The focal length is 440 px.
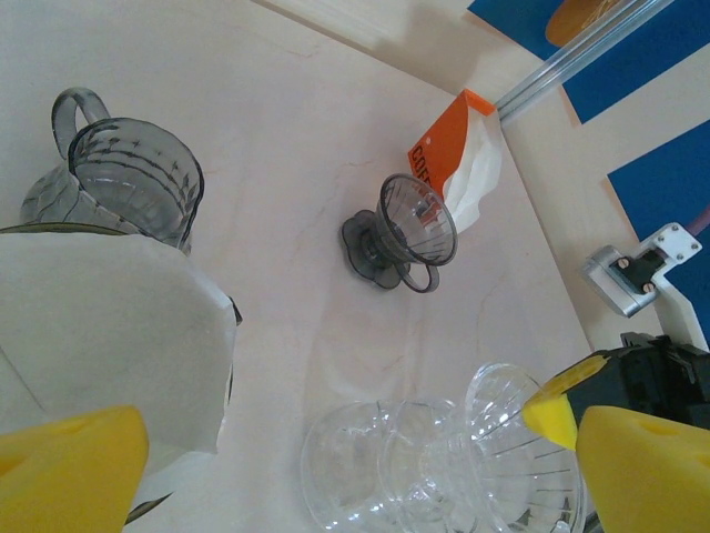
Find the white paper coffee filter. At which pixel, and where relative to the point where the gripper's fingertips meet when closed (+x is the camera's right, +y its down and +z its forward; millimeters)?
[111,322], offset (-99, -12, 79)

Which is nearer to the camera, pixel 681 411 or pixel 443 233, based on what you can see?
pixel 681 411

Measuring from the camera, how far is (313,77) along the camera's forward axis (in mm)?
566

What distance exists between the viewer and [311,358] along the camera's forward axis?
39.2 cm

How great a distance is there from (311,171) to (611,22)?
2.121 ft

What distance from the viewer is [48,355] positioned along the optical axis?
17.0 centimetres

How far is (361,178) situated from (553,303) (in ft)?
1.33

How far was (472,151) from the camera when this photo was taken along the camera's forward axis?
52.9cm

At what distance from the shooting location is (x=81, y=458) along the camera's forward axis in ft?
0.24

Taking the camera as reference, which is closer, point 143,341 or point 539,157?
point 143,341

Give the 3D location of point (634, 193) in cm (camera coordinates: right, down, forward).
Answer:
(48.0, -12.4, 74.5)

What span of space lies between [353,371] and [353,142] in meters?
0.30

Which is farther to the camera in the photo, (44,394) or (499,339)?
(499,339)

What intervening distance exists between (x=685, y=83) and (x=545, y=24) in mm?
242

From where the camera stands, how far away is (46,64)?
1.152 ft

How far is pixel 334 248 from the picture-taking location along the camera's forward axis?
0.47m

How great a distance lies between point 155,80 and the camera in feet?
1.35

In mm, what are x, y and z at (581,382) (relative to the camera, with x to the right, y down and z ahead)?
(134, 69, 257)
